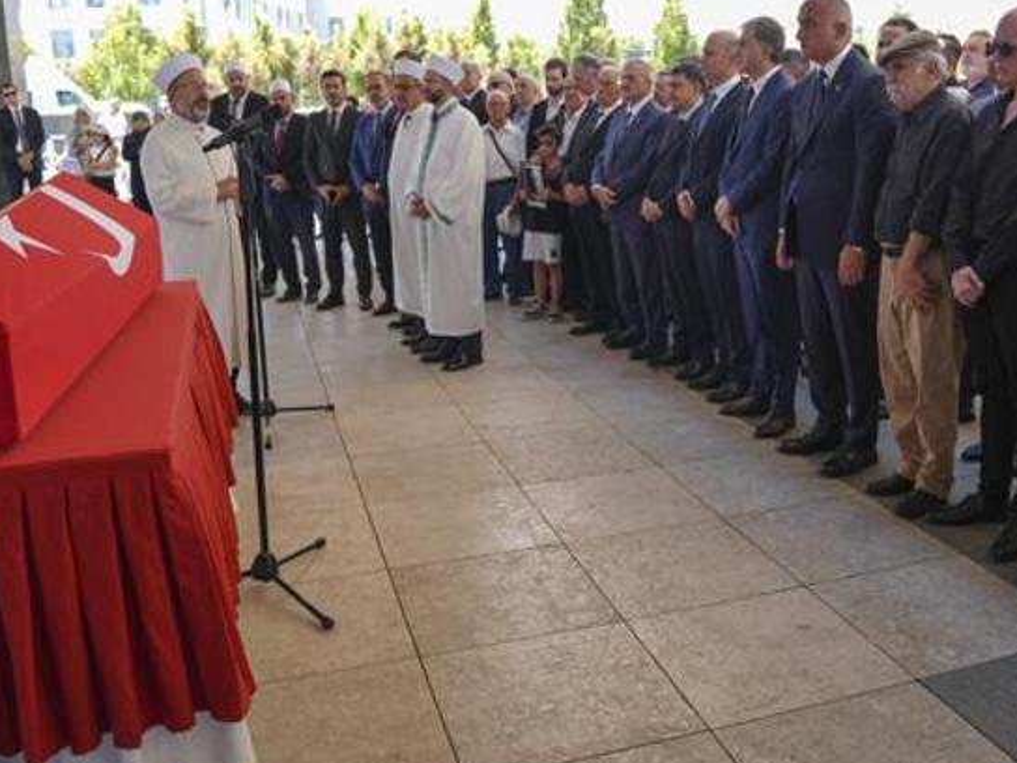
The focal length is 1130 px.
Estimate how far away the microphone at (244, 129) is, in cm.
359.8
